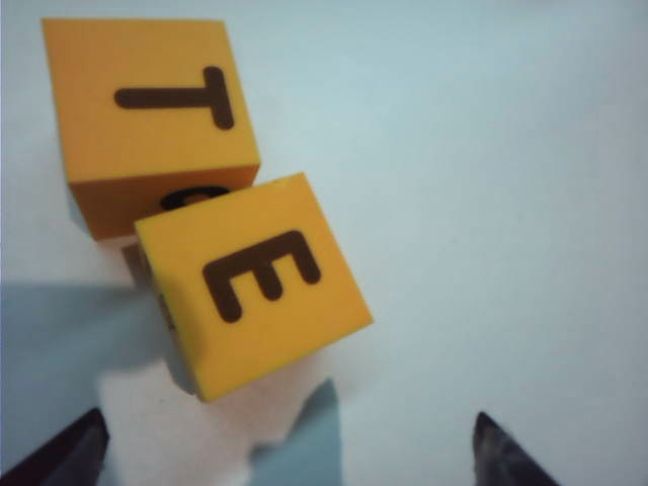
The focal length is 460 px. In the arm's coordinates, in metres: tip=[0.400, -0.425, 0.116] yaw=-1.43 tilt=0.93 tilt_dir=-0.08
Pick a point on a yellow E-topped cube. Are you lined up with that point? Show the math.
Yellow E-topped cube: pixel (252, 290)
Where the gripper would land if lowered straight down: (244, 429)
Gap right in the image ≈ -0.008 m
Gap up in the image ≈ 0.034 m
Image right, in the arm's axes = (cos(yaw), sin(yaw)) = (cos(-1.43), sin(-1.43)) = (0.140, -0.990)
Image up, in the arm's axes = (-sin(yaw), cos(yaw)) = (0.990, 0.140)
Move = gap right × image right + gap up × image up = -0.008 × (0.140, -0.990) + 0.034 × (0.990, 0.140) = (0.033, 0.013) m
Target = tip + move = (0.400, -0.425) + (0.033, 0.013) = (0.433, -0.412) m
Length of the move = √(0.033² + 0.013²) = 0.035 m
Lined up (within 0.02 m)? 0.035 ≥ 0.02, so no
